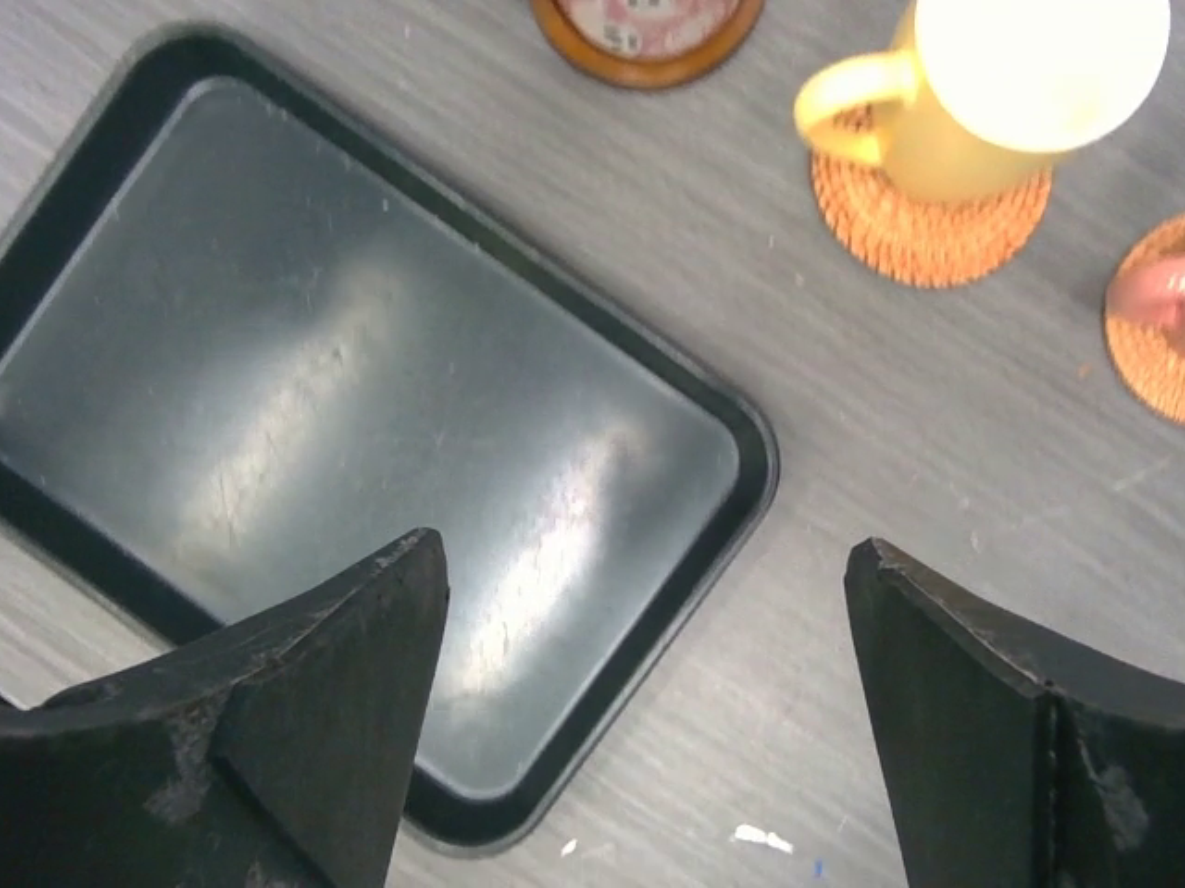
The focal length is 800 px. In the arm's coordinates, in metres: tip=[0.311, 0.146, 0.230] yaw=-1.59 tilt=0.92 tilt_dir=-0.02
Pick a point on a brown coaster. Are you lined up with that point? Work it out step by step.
Brown coaster: at (928, 245)
Going straight down, the gripper lands at: (655, 513)
Gap right in the image ≈ 0.123 m
Gap up in the image ≈ 0.120 m
Image right, in the arm's axes = (cos(yaw), sin(yaw)) = (cos(-1.59), sin(-1.59)) = (-0.019, -1.000)
Image up, in the arm's axes = (-sin(yaw), cos(yaw)) = (1.000, -0.019)
Move = gap right · image right + gap up · image up = 0.123 · (-0.019, -1.000) + 0.120 · (1.000, -0.019) = (0.118, -0.125) m
New position = tip + move = (0.311, 0.146) + (0.118, -0.125) = (0.429, 0.021) m
Length of the move = √(0.118² + (-0.125)²) = 0.172 m
Lined up (within 0.02 m)? 0.172 ≥ 0.02, so no
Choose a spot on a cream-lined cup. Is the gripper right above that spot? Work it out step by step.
Cream-lined cup: at (1011, 78)
Going straight down, the gripper lands at: (655, 513)
Gap right in the image ≈ 0.124 m
Gap up in the image ≈ 0.152 m
Image right, in the arm's axes = (cos(yaw), sin(yaw)) = (cos(-1.59), sin(-1.59)) = (-0.019, -1.000)
Image up, in the arm's axes = (-sin(yaw), cos(yaw)) = (1.000, -0.019)
Move = gap right · image right + gap up · image up = 0.124 · (-0.019, -1.000) + 0.152 · (1.000, -0.019) = (0.150, -0.127) m
New position = tip + move = (0.311, 0.146) + (0.150, -0.127) = (0.461, 0.019) m
Length of the move = √(0.150² + (-0.127)²) = 0.197 m
Lined up (within 0.02 m)? 0.197 ≥ 0.02, so no
